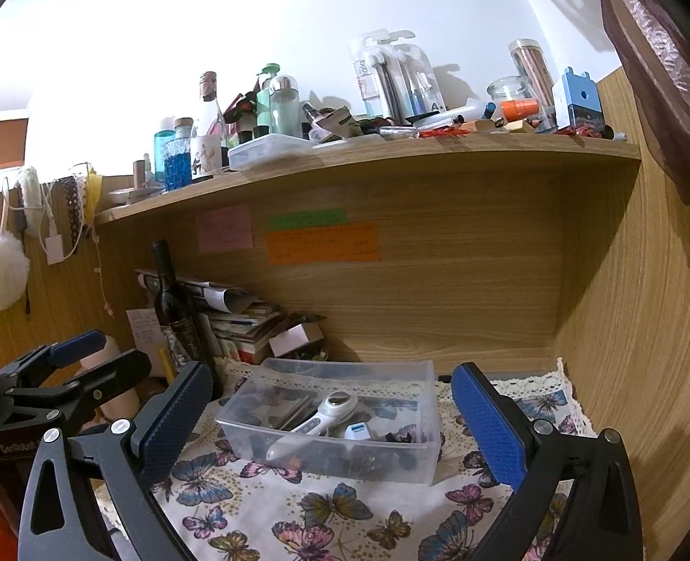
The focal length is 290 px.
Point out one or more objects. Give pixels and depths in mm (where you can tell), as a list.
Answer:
- clear plastic bin (424, 462)
- butterfly cloth (301, 518): 225 mm

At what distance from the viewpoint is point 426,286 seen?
18.09 inches

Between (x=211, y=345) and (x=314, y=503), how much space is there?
322mm

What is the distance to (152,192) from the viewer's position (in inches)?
14.46

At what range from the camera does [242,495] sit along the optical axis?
251 mm

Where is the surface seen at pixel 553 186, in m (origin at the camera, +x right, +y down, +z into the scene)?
(0.327, -0.148, 0.346)

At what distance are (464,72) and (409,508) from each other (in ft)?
2.005

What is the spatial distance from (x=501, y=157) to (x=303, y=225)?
346 mm

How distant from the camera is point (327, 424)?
351mm

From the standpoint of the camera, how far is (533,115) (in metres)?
0.197

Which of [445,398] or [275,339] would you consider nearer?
[445,398]

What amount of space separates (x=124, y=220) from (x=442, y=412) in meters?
0.615

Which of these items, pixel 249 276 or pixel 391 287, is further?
pixel 249 276

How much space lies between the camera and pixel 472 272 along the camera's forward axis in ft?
1.413

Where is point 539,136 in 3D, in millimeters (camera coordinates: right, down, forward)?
(162, -119, 177)

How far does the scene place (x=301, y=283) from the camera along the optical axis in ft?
1.721

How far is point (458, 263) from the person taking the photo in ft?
1.423

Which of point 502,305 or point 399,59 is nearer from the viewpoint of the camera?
point 399,59
